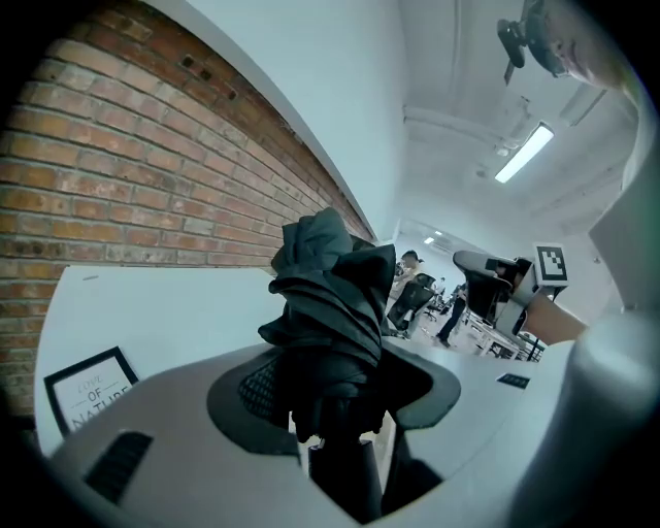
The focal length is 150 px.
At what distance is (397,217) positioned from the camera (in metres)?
2.749

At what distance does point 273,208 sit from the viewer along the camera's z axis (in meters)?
0.715

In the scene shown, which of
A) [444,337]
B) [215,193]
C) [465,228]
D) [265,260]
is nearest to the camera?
[215,193]

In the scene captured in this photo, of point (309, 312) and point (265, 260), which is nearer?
point (309, 312)

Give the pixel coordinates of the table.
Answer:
(164,308)

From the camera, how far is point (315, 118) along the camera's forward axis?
482 millimetres

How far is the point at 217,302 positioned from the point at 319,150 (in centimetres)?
75.0

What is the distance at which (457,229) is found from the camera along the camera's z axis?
2.290 m

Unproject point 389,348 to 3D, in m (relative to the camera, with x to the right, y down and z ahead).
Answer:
(0.036, 0.052, 0.085)

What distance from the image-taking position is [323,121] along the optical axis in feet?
1.714

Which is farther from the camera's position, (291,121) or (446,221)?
(446,221)

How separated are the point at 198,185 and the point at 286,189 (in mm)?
412

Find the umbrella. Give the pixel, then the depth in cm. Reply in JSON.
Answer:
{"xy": [331, 308], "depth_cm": 8.9}

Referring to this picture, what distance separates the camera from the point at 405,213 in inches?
105.54

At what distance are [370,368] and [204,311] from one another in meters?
0.440

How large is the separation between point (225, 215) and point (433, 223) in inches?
119.86

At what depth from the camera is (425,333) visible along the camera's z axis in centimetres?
282.8

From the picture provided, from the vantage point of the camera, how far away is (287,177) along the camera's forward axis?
69.2 centimetres

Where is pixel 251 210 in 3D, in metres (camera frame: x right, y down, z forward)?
(-0.342, -0.225, 0.613)
